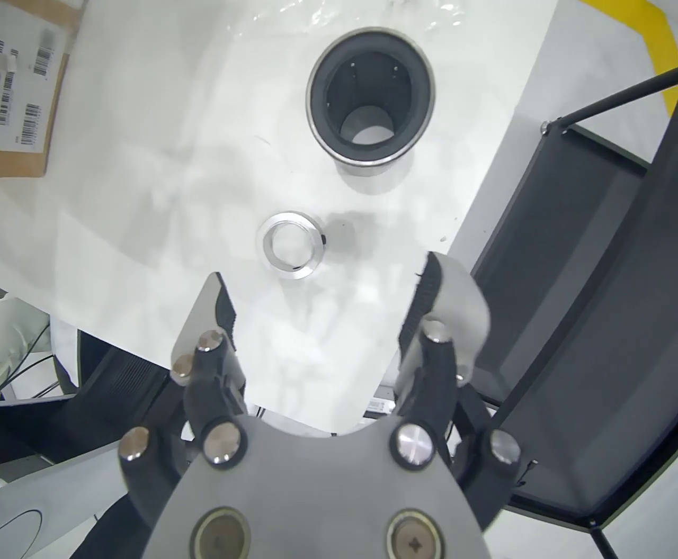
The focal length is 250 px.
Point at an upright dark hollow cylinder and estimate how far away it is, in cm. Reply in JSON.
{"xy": [329, 105], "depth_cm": 10.6}
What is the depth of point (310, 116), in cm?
10.0
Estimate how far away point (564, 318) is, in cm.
38.3
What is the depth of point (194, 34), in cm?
15.8
